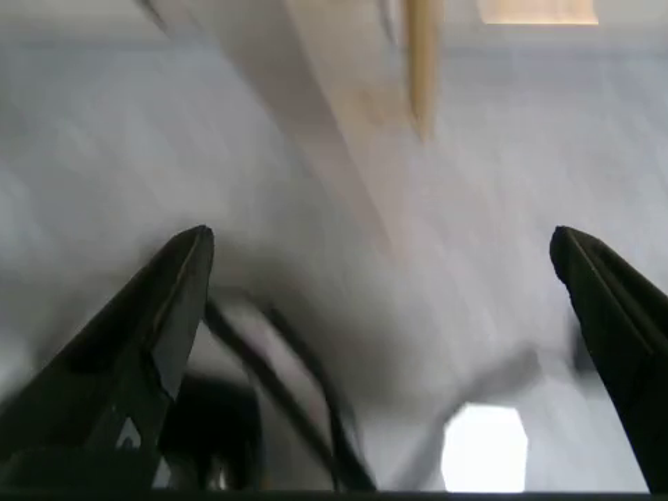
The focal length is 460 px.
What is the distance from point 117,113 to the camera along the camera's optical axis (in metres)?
0.896

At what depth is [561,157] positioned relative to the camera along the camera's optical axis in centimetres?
72.1

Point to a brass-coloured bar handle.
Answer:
(423, 63)

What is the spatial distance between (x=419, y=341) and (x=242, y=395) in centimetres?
31.1

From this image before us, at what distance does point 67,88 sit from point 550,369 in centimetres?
102.9

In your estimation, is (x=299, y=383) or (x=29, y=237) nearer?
(x=299, y=383)

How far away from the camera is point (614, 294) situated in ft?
0.315

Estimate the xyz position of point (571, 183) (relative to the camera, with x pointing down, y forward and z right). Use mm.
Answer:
(-108, 713, 380)

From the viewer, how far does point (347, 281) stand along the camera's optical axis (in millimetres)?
782

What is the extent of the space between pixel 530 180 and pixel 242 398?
0.549 m

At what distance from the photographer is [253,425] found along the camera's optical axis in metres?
0.567

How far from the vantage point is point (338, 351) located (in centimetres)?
77.4

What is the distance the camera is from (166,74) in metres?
0.869

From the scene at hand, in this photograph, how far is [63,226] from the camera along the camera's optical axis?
0.916 meters

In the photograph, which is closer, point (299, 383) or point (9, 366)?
point (299, 383)

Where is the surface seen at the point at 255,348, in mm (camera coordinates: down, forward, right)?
(119, 561, -95)

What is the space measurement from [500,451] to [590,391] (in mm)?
165
